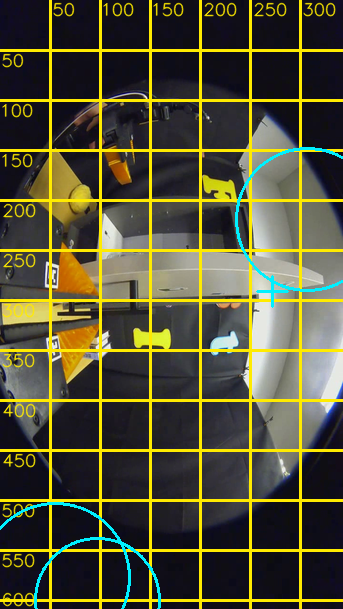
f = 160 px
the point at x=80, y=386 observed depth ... 0.738 meters
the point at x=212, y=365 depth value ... 0.917 meters
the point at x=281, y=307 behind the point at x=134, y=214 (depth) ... 0.399 meters
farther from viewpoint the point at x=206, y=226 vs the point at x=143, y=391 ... the point at x=143, y=391
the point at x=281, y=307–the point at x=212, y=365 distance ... 0.774 meters
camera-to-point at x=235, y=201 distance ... 0.729 meters
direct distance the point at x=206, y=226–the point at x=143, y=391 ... 0.962 meters
